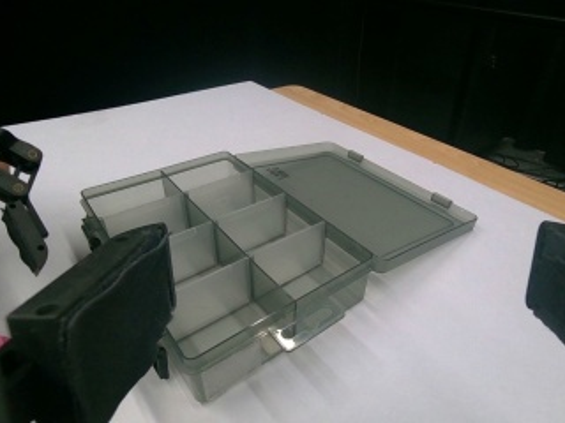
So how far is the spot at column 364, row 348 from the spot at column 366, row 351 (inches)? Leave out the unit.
0.1
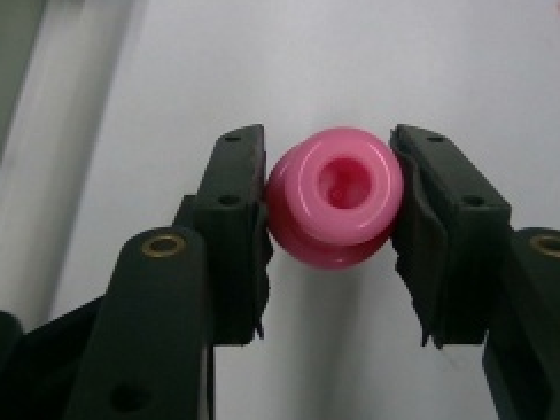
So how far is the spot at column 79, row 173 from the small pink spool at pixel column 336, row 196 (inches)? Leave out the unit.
2.8
